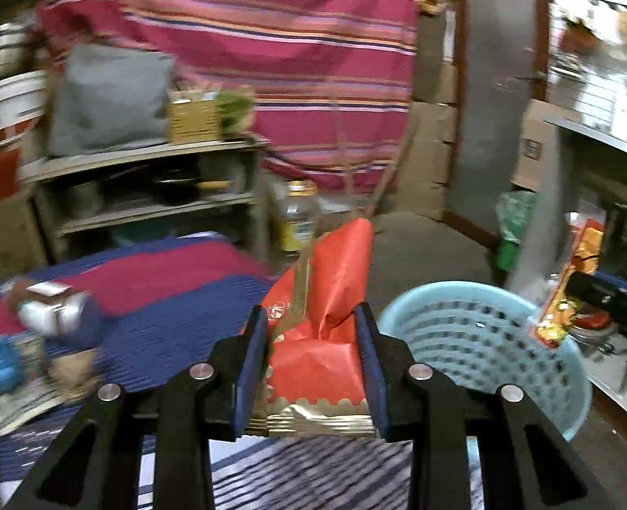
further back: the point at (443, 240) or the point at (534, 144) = the point at (443, 240)
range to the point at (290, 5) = 103.2 cm
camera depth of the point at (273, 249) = 136.8 cm
